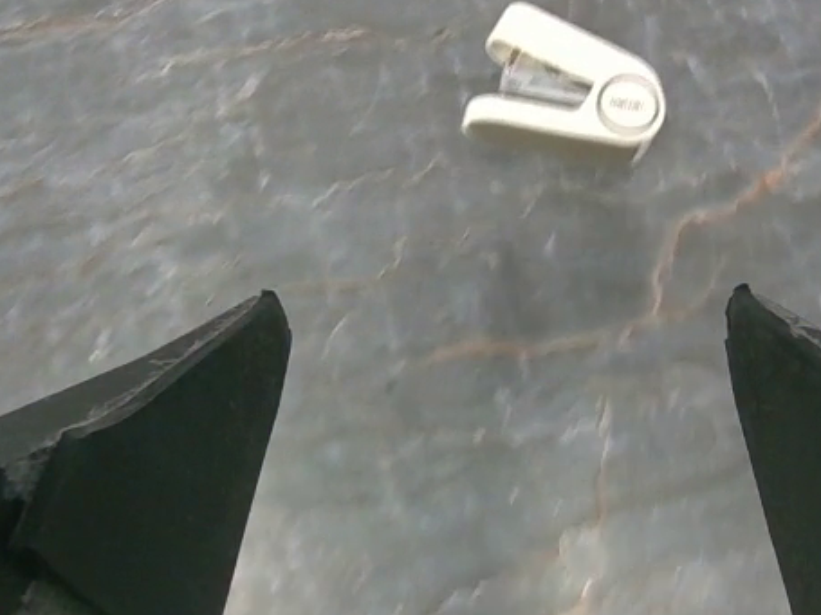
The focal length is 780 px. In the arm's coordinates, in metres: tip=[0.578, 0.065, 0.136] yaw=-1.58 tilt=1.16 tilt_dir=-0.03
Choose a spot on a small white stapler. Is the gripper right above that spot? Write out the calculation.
Small white stapler: at (581, 98)
Spot straight below the gripper: (492, 368)
Error right in the image ≈ 0.030 m
Error up in the image ≈ 0.089 m
Image right, in the arm's axes = (cos(yaw), sin(yaw)) = (cos(-1.58), sin(-1.58)) = (-0.009, -1.000)
Image up, in the arm's axes = (-sin(yaw), cos(yaw)) = (1.000, -0.009)
Move = error right × image right + error up × image up = 0.030 × (-0.009, -1.000) + 0.089 × (1.000, -0.009) = (0.089, -0.031) m
New position = tip + move = (0.578, 0.065) + (0.089, -0.031) = (0.667, 0.034) m
Length of the move = √(0.089² + (-0.031)²) = 0.094 m
Lined up (within 0.02 m)? 0.094 ≥ 0.02, so no
